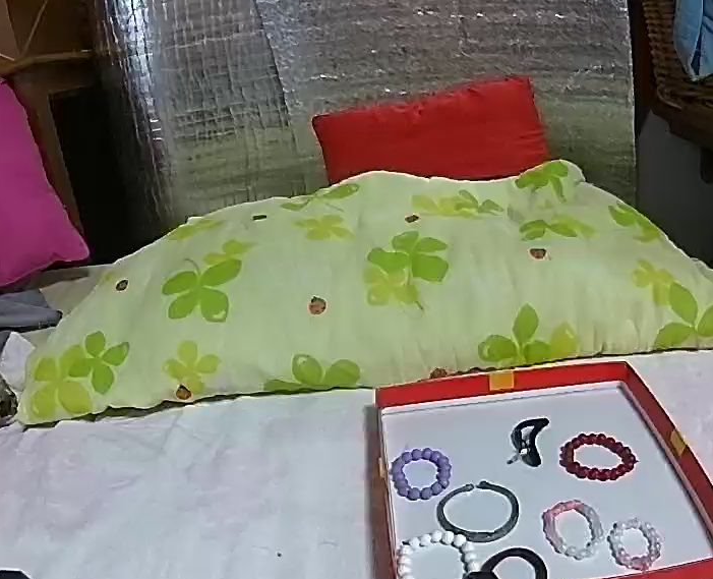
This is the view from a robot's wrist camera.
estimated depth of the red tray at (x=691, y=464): 45.8 cm
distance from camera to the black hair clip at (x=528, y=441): 53.0 cm
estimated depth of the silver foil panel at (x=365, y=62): 112.5 cm
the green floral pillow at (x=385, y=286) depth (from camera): 67.5 cm
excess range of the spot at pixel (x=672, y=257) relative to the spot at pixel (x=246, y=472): 17.7 cm
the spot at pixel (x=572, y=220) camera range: 76.2 cm
